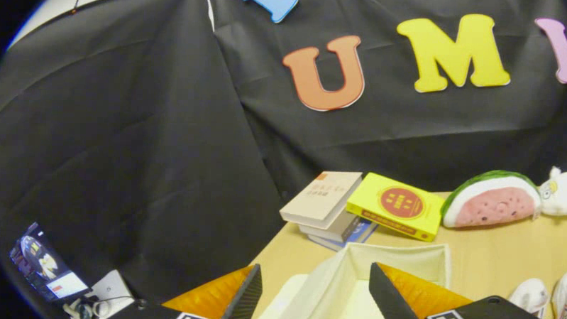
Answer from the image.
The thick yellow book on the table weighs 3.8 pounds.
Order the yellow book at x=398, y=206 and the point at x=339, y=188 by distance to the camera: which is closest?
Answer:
The yellow book at x=398, y=206.
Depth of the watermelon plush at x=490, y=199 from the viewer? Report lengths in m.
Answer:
Approx. 0.387 m.
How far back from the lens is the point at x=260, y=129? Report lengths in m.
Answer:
Approx. 1.070 m.
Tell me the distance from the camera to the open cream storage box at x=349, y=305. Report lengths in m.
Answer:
Approx. 0.366 m.
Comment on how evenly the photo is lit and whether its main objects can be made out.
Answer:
The lighting is fairly bright and even, and the main objects can be made out clearly despite slight softness.
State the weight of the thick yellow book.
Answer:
3.8 pounds
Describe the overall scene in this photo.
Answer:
A light wooden table stands in front of a black cloth backdrop decorated with large colourful letters. Books, plush items and an open pale container are on the table, with gripper fingers visible at the bottom edge. A lit screen shows at the lower left.
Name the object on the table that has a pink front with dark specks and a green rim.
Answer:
A watermelon-slice plush
